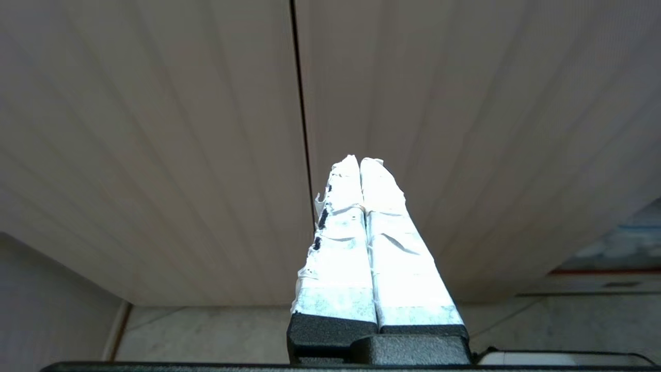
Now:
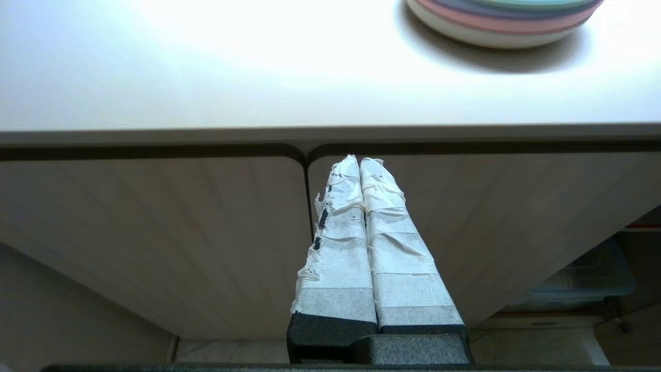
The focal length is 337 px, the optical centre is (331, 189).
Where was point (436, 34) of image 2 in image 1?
out of view
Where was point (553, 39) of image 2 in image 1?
out of view
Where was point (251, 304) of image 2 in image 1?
[205, 242]
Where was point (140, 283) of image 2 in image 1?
[6, 194]
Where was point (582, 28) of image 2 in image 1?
out of view
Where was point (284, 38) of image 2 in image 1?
out of view
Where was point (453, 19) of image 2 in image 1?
out of view
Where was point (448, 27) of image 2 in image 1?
out of view
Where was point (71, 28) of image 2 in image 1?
out of view
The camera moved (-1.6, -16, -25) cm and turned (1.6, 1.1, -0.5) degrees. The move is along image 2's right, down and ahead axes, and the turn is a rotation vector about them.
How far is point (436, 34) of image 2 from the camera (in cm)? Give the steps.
Same point in image 1: out of view, so can't triangulate
Estimated depth ≈ 35.8 cm
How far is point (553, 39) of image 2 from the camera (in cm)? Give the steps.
Same point in image 1: out of view, so can't triangulate
Estimated depth ≈ 31.1 cm
